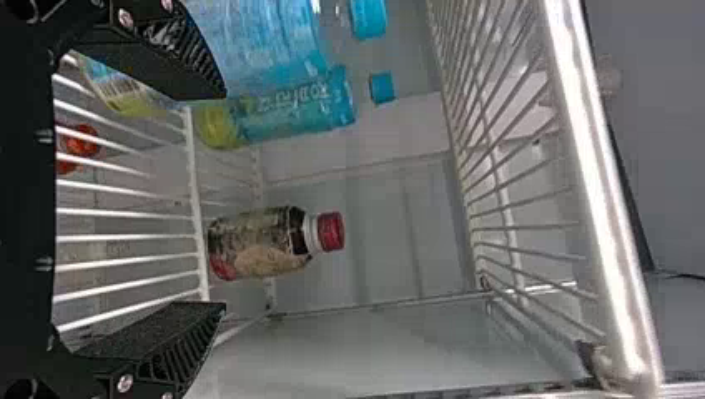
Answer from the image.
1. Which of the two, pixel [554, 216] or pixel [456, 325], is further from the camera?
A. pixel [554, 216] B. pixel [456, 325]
A
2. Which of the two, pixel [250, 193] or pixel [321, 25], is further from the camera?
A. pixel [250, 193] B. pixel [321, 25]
A
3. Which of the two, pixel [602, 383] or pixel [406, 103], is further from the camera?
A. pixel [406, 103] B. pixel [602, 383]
A
